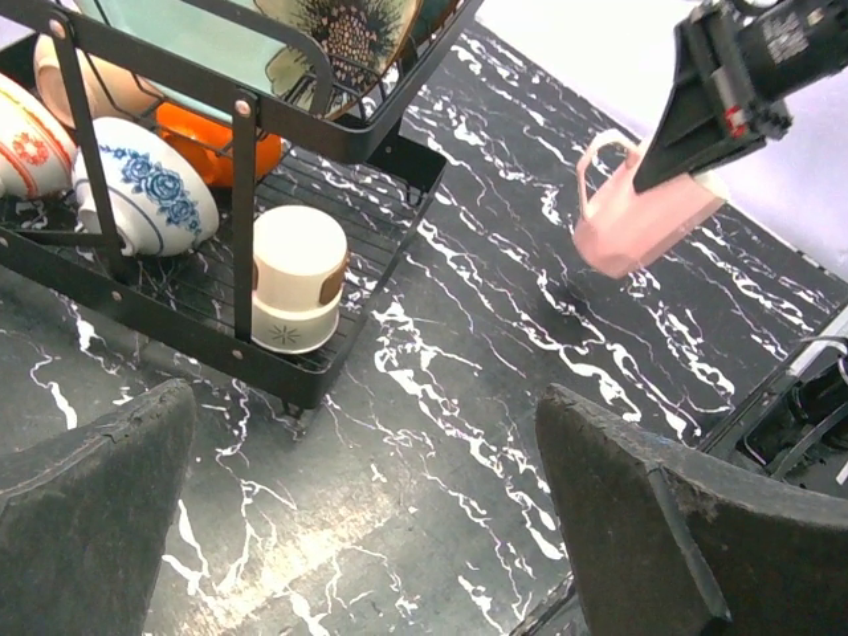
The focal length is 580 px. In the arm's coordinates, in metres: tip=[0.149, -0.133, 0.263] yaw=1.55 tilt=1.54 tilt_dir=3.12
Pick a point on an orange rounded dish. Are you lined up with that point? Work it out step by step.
Orange rounded dish: pixel (187, 131)
Spot straight below the gripper: (286, 604)
Offset right in the image: about -0.120 m
Offset up in the image: about 0.327 m
Image right, in the arm's axes = (cos(yaw), sin(yaw)) = (cos(1.55), sin(1.55)) = (0.021, 1.000)
Image up, in the arm's axes = (-sin(yaw), cos(yaw)) = (-1.000, 0.021)
Move = offset right * image right + offset up * image up = -0.120 * (0.021, 1.000) + 0.327 * (-1.000, 0.021) = (-0.330, -0.113) m
Target = tip + move = (0.149, -0.133) + (-0.330, -0.113) = (-0.181, -0.246) m
Length of the move = sqrt((-0.330)^2 + (-0.113)^2) = 0.349 m
Lined up (within 0.02 m)? 0.349 >= 0.02, so no
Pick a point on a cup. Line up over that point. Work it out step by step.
Cup: pixel (631, 225)
Spot straight below the gripper: (286, 604)
Offset right in the image: about 0.248 m
Offset up in the image: about 0.276 m
Image right, in the arm's axes = (cos(yaw), sin(yaw)) = (cos(1.55), sin(1.55)) = (0.021, 1.000)
Image up, in the arm's axes = (-sin(yaw), cos(yaw)) = (-1.000, 0.021)
Move = offset right * image right + offset up * image up = 0.248 * (0.021, 1.000) + 0.276 * (-1.000, 0.021) = (-0.271, 0.254) m
Target = tip + move = (0.149, -0.133) + (-0.271, 0.254) = (-0.122, 0.121) m
Length of the move = sqrt((-0.271)^2 + 0.254^2) = 0.371 m
Lined up before the move (within 0.02 m)? 0.371 >= 0.02, so no
